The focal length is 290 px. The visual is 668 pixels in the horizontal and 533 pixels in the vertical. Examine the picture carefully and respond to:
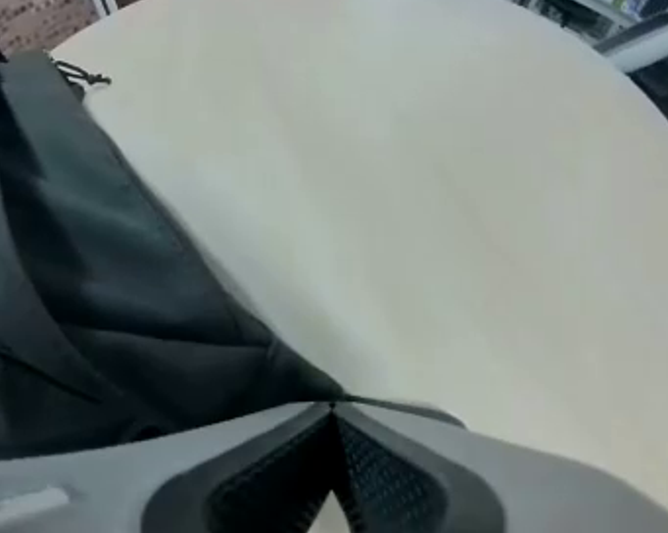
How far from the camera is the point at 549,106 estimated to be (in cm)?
23.5

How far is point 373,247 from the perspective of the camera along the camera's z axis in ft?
0.543

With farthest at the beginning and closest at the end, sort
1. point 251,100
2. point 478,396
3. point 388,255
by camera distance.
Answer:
1. point 251,100
2. point 388,255
3. point 478,396

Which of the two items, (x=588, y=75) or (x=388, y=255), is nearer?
(x=388, y=255)

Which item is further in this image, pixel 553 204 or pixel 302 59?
pixel 302 59

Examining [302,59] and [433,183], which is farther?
[302,59]

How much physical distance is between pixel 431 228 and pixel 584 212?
0.127 metres

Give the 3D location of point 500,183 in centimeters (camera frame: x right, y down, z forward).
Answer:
(11.7, -5.8, 18.6)

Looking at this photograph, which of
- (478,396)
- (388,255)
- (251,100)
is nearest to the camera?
(478,396)

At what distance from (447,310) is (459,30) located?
0.388m

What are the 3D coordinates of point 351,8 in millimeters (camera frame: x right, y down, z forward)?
(24, -359, 330)

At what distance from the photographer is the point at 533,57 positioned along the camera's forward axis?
287mm

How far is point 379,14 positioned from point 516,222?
13.82 inches

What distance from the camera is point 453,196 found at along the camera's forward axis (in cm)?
18.1

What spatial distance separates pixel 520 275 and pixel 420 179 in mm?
88

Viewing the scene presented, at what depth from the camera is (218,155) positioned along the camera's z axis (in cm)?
20.4

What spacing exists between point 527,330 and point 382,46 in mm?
314

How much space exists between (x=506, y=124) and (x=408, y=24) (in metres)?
0.219

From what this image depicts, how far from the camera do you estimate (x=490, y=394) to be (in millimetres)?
128

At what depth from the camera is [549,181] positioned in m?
0.188

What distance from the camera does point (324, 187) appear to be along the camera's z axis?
0.610 ft

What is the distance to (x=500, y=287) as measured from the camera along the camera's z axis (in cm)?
15.2

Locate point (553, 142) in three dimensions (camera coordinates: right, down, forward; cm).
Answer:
(19.1, -10.7, 20.9)
